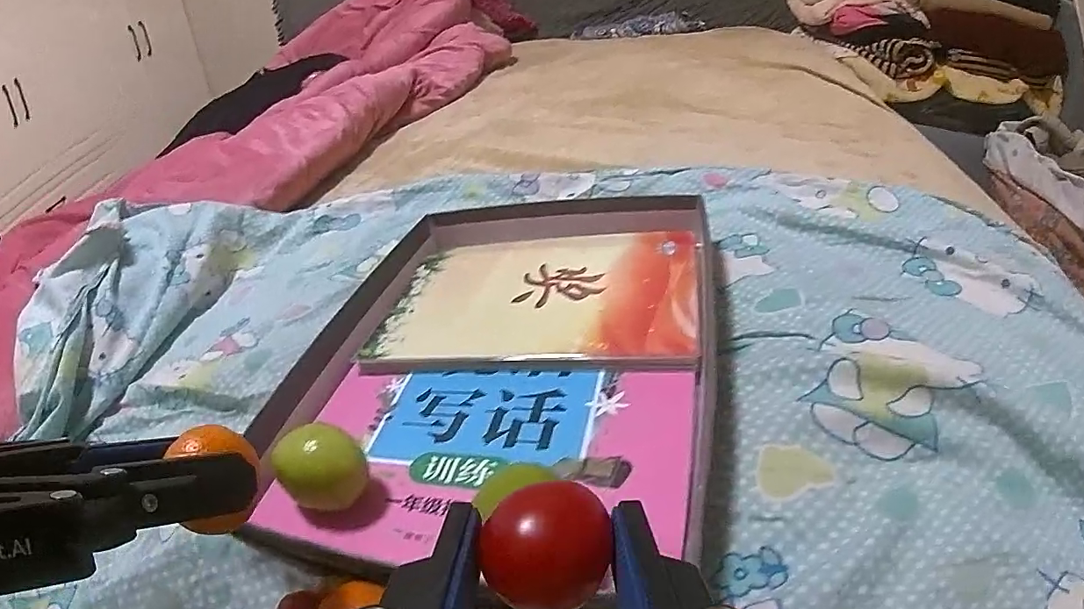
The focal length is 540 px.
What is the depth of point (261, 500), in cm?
24.9
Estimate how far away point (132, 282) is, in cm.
40.3
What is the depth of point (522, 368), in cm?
29.2
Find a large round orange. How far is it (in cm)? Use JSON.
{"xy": [205, 439], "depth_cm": 14.8}
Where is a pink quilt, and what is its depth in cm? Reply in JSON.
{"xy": [415, 39], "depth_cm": 128.6}
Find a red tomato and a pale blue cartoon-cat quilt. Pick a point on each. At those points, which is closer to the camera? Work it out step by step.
Red tomato: at (547, 541), depth: about 10.5 cm
Pale blue cartoon-cat quilt: at (947, 467), depth: about 19.2 cm
Depths: 10.5 < 19.2
Closer: red tomato
